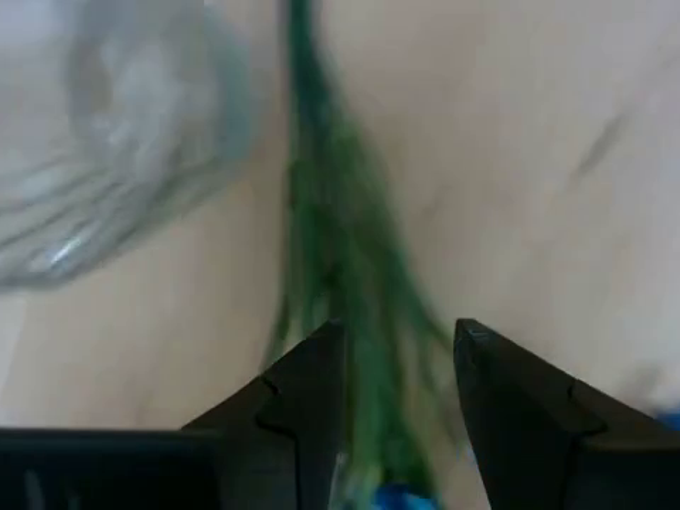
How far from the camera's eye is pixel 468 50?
0.427ft

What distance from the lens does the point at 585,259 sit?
0.486 ft

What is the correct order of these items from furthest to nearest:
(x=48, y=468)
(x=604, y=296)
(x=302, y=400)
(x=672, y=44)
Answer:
1. (x=604, y=296)
2. (x=672, y=44)
3. (x=302, y=400)
4. (x=48, y=468)

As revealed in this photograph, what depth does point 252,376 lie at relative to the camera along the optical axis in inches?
6.44

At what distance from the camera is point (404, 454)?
16.9 centimetres

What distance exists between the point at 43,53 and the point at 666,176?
7.47 inches

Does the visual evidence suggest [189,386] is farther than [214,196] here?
Yes

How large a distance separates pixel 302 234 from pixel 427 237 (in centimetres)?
4.0

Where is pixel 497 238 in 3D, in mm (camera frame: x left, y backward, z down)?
(-51, -147, -5)

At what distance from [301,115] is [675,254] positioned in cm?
12.8

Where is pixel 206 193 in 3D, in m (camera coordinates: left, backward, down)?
(0.042, -0.144, -0.019)

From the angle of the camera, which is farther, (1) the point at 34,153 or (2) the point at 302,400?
(1) the point at 34,153

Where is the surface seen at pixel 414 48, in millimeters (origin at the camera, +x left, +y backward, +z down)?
(-21, -130, -58)

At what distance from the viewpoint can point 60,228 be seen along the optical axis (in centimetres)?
14.8

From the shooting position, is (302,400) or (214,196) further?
(214,196)

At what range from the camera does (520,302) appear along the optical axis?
6.03 inches

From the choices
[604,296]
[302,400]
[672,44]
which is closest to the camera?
[302,400]

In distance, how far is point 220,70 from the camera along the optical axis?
0.133m

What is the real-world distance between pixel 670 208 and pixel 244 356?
14.8 cm

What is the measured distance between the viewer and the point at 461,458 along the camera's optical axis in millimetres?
173

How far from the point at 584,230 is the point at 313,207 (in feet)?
0.284

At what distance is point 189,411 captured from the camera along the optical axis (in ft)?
0.553

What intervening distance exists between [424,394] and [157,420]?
99mm
